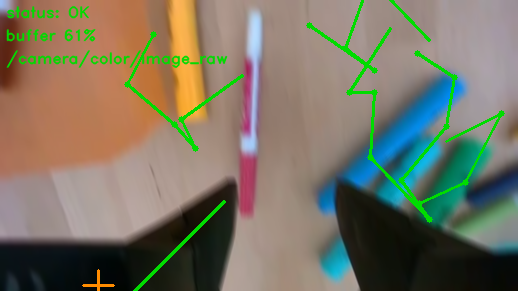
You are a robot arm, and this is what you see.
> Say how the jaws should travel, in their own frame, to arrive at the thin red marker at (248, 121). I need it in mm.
18 mm to the left, 13 mm up and 72 mm forward in the hand's frame.
